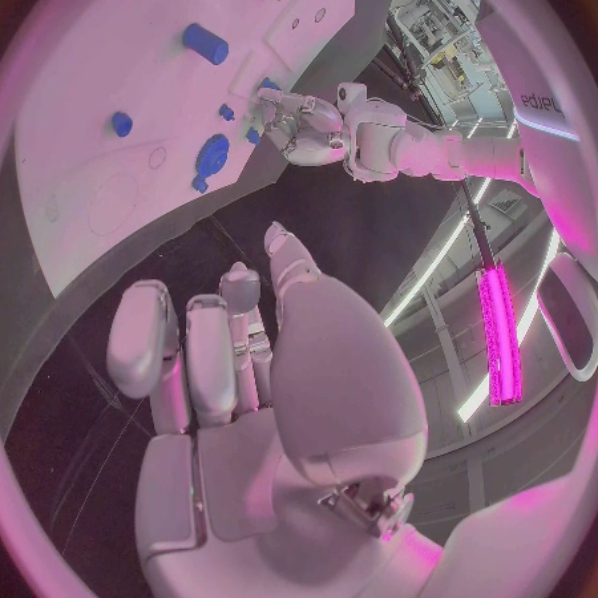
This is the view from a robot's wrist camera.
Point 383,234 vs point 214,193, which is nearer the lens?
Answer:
point 214,193
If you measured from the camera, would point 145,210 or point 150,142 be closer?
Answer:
point 150,142
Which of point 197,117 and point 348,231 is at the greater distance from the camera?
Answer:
point 348,231
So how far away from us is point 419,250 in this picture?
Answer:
1.255m
